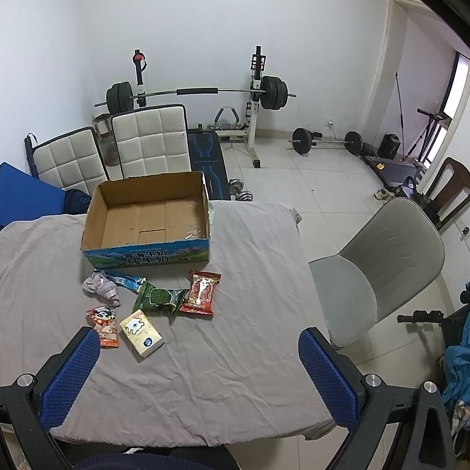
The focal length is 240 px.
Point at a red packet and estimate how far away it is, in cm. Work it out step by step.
Position in the image: (203, 294)
Edge pixels: (195, 314), (204, 271)
Apparent size = sqrt((204 - 195)^2 + (314 - 271)^2) = 44 px
Physical size ≈ 11.3 cm
Distance = focal length * physical size / apparent size = 240 * 11.3 / 44 = 61.6 cm
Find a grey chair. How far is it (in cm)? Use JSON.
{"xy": [382, 269], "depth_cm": 81.5}
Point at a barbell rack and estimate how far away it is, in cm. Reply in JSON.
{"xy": [197, 91], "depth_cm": 162.1}
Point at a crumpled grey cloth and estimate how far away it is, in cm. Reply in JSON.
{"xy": [103, 286], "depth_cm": 56.9}
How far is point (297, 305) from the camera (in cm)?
57.3
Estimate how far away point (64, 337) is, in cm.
52.4
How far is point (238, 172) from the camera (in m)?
1.98
